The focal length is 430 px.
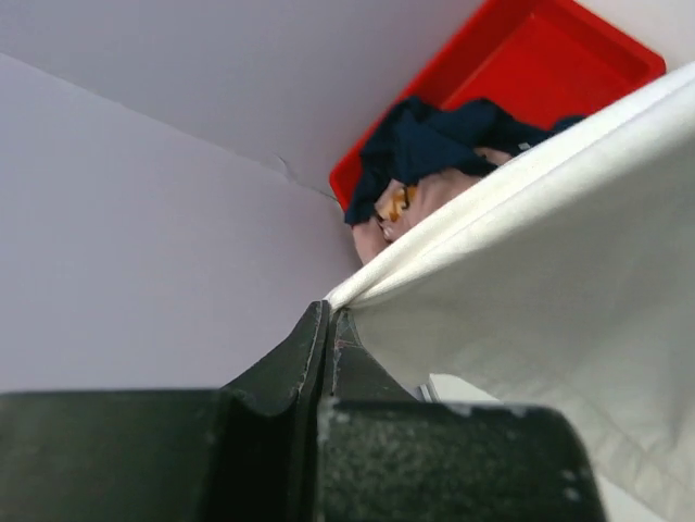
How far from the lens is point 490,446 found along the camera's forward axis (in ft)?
0.103

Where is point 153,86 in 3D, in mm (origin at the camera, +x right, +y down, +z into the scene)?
(-263, -246, 582)

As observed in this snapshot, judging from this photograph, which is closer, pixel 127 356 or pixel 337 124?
pixel 127 356

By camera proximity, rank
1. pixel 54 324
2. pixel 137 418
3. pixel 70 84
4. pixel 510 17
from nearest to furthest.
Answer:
1. pixel 137 418
2. pixel 54 324
3. pixel 70 84
4. pixel 510 17

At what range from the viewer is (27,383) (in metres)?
0.328

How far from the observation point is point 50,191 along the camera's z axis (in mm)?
437

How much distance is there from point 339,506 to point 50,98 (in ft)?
2.077

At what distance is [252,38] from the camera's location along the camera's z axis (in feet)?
1.875

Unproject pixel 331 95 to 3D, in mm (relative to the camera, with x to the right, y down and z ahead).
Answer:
(-22, -275, 688)

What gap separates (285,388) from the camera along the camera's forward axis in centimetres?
7.7

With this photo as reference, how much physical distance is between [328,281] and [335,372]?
617 millimetres

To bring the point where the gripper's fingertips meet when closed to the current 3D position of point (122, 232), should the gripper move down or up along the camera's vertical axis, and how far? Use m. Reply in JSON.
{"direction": "up", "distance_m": 0.055}

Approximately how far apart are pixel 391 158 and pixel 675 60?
15.00 inches

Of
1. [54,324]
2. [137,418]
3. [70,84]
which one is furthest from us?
[70,84]

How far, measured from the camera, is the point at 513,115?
0.638m

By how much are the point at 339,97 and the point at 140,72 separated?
296 millimetres

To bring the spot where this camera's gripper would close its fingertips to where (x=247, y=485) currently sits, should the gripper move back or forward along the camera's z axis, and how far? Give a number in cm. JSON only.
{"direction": "back", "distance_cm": 10.3}

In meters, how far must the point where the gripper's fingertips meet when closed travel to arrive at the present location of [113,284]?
0.363

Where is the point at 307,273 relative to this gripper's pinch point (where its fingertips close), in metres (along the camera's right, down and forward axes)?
(-0.054, -0.005, 0.527)

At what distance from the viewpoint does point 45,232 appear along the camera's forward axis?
0.409 meters

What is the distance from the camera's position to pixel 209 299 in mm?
507

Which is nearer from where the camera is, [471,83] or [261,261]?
[261,261]

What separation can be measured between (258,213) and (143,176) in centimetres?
18.2

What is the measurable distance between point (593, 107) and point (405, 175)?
0.855 feet

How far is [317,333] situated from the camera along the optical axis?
112mm

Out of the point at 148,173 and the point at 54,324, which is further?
the point at 148,173

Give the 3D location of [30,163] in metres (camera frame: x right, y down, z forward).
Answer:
(-0.327, -0.106, 0.438)
